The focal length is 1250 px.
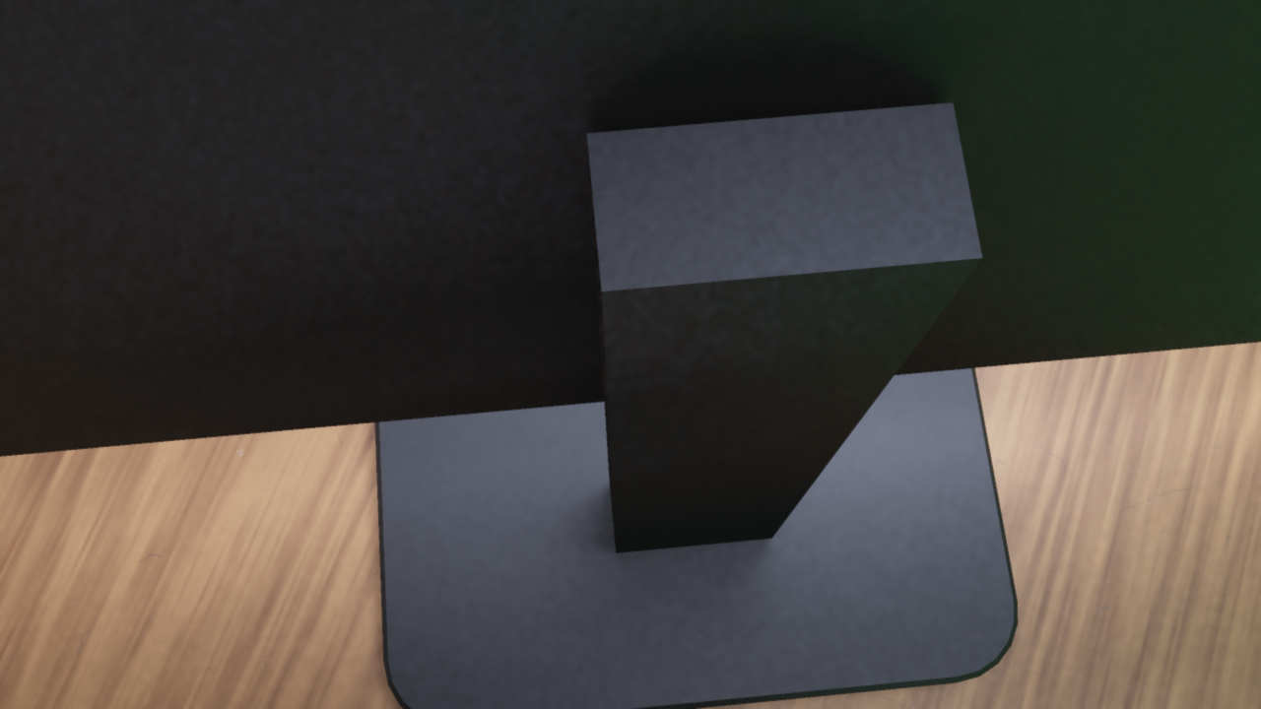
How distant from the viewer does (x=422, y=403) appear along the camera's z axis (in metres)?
0.33

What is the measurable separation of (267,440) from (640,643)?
155mm

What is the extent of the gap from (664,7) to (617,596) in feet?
0.99

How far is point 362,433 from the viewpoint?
459mm

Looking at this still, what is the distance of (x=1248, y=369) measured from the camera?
46.7cm

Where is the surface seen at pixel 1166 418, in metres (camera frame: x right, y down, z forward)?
(0.198, 0.024, 0.461)

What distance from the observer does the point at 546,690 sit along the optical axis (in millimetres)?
423

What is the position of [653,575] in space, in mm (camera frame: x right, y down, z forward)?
(8, 77, 434)

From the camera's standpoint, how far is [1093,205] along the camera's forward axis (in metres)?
0.24

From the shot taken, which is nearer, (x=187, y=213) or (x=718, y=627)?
(x=187, y=213)

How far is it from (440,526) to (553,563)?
0.137 feet

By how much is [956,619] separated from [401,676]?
191mm

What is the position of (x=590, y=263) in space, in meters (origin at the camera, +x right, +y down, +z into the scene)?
(-0.008, -0.018, 0.240)

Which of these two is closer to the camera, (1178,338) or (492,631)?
(1178,338)

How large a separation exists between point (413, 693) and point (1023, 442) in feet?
0.77

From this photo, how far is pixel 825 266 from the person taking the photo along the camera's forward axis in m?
0.18

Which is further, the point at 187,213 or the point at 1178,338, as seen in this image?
the point at 1178,338

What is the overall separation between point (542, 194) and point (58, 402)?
15.2cm

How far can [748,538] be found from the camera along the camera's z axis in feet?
1.42

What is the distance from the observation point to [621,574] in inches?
17.10

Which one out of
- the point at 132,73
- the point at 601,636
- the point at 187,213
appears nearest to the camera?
the point at 132,73

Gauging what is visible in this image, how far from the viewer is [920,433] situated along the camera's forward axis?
1.474ft

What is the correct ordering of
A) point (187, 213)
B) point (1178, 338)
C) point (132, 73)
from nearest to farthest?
point (132, 73) < point (187, 213) < point (1178, 338)
